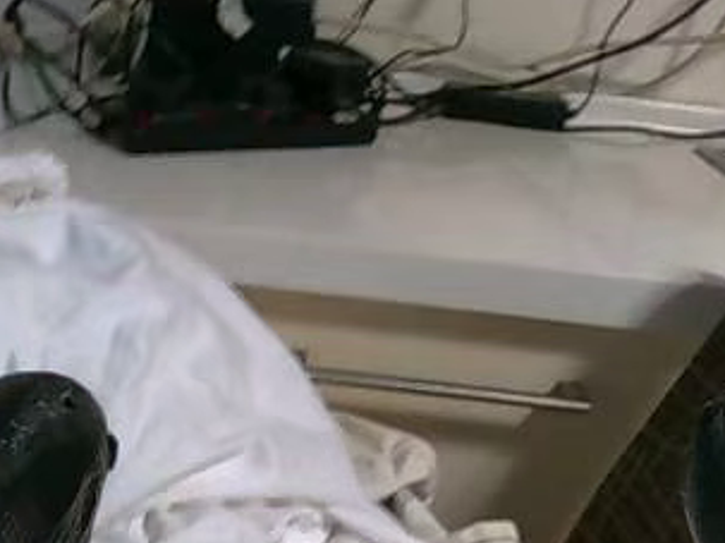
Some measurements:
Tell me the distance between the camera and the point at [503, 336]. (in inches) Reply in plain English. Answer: It's about 25.0 inches away.
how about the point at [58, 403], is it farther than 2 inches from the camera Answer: yes
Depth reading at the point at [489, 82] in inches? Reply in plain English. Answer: Estimated at 41.5 inches.
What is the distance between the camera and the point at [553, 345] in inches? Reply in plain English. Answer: Close to 25.1 inches.
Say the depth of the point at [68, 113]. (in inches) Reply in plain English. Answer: Looks like 33.0 inches.
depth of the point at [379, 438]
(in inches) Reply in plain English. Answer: The point at [379, 438] sits about 20.7 inches away.
